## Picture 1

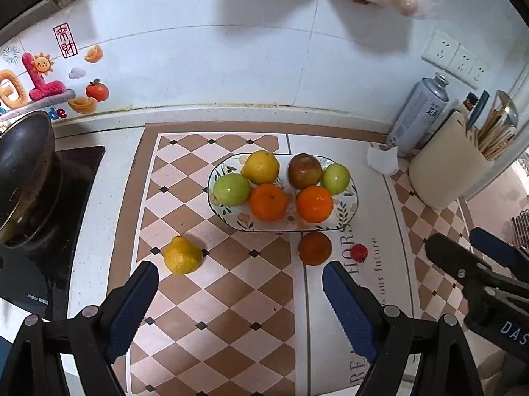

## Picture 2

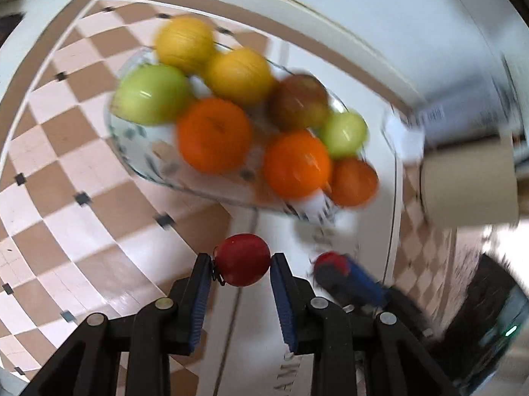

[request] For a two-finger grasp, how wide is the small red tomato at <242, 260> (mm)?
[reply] 29 mm.
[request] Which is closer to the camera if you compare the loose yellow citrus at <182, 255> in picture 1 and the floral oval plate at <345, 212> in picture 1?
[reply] The loose yellow citrus.
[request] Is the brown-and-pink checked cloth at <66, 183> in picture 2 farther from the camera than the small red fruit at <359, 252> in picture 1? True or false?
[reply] False.
